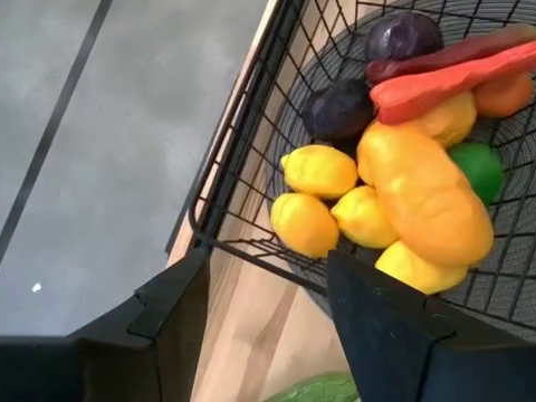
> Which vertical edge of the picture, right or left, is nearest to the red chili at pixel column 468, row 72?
Right
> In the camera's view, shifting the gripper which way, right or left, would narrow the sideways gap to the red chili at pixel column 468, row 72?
Right
